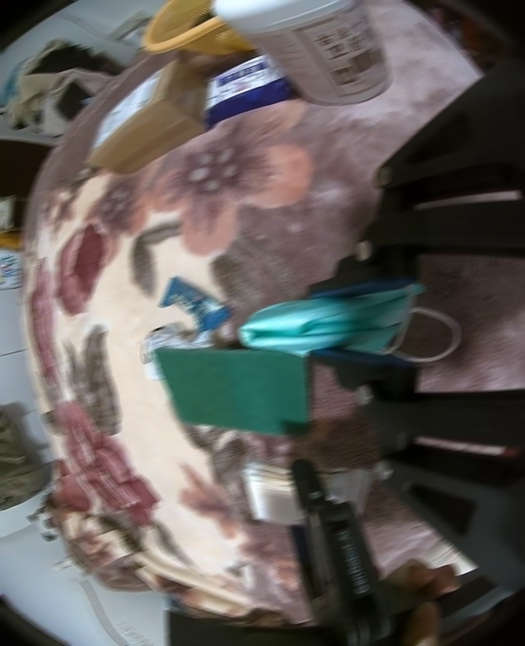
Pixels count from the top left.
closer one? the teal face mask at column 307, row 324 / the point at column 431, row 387 The closer one is the teal face mask at column 307, row 324.
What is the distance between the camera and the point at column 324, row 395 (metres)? Its depth is about 0.209 metres.
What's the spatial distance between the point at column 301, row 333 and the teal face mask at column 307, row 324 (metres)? I get 0.006 metres.
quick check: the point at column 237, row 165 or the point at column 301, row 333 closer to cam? That would be the point at column 301, row 333.
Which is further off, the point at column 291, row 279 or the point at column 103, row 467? the point at column 103, row 467
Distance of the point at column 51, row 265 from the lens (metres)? Estimated at 0.445 metres.
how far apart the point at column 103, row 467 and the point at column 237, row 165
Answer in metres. Somewhere around 0.779 metres.
